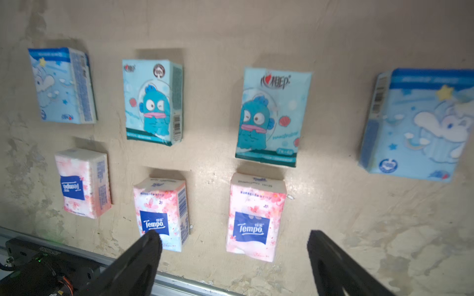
Measuring distance in pixels from the image's bottom edge, which of the pink packet at (257,194) or the light-blue cartoon packet at (275,90) is farther?

the light-blue cartoon packet

Would pulling the box at (418,126) to the left bring it closer to the centre of the photo?

yes

Scanning this photo from bottom to top, which do you reach first, the pink packet at (257,194) or the light-blue cartoon packet at (275,90)?

the pink packet

